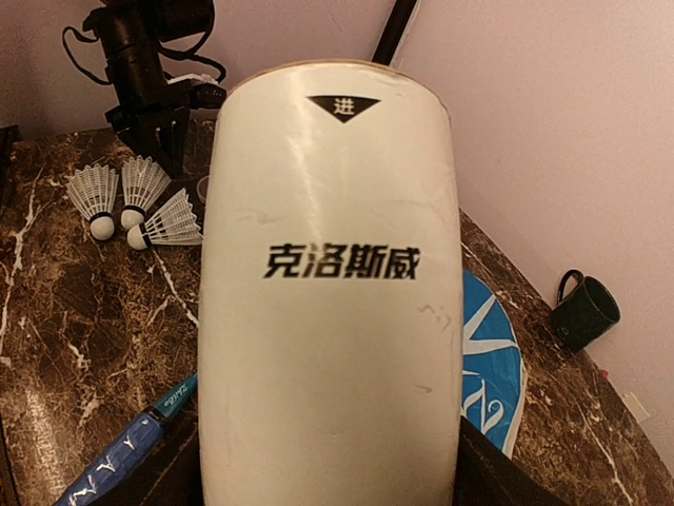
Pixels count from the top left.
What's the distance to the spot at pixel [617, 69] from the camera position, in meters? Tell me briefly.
The z-distance from the camera to the spot at pixel [617, 69] is 0.376 meters.
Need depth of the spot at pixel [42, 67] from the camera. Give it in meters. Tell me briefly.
The spot at pixel [42, 67] appears at a camera distance of 0.375 meters.
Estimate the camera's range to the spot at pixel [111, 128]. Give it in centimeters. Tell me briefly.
From the lens, the spot at pixel [111, 128] is about 47.6 centimeters away.
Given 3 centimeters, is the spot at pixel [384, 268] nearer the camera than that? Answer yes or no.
No.
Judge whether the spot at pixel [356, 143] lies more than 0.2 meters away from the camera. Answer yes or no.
No.
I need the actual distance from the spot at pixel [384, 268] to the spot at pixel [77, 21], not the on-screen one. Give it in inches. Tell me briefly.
The distance from the spot at pixel [384, 268] to the spot at pixel [77, 21] is 23.2 inches.
